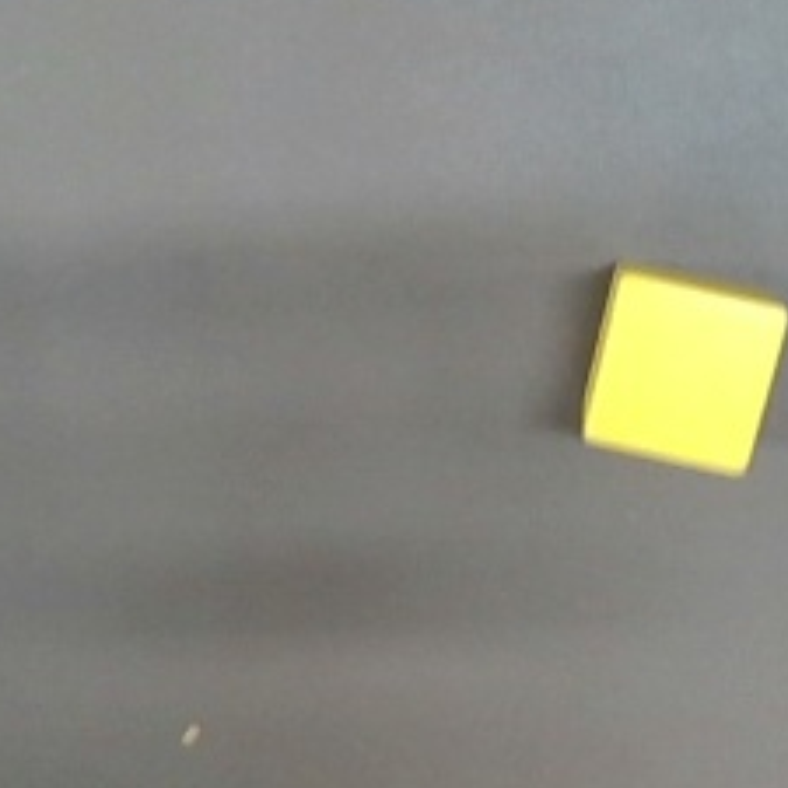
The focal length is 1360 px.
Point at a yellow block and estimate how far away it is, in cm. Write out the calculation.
Pixel: (688, 344)
Edges: (663, 461), (704, 280)
Size in the image = √((704 − 663)² + (461 − 280)²) = 186 px
True size ≈ 5.3 cm
Depth = focal length × true size / size in the image = 1360 × 5.3 / 186 = 38.8 cm
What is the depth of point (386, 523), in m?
0.46
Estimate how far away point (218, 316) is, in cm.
44.4
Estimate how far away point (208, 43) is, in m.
0.42
